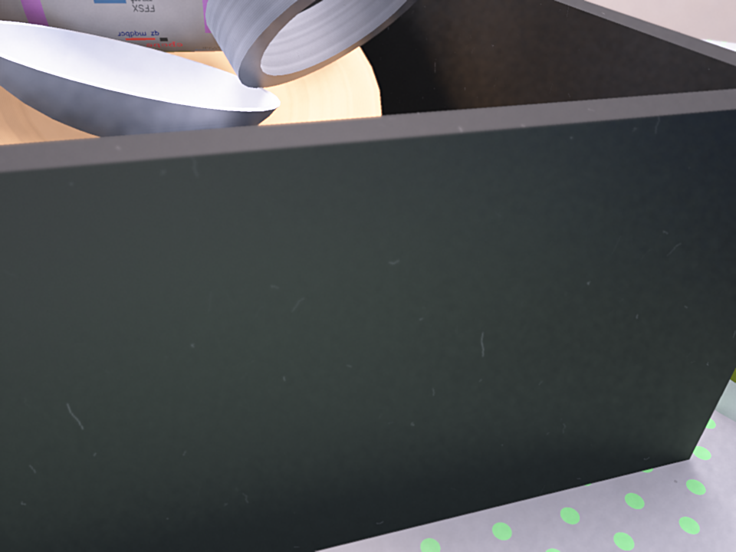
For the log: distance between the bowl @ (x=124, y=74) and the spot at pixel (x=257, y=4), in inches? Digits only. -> 3.8
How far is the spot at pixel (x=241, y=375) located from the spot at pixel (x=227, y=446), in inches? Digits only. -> 0.8
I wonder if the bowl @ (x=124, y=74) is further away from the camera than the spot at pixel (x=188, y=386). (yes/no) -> yes
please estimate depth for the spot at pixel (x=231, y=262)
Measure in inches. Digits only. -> 4.3
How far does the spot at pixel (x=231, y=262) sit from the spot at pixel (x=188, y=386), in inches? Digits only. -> 1.2
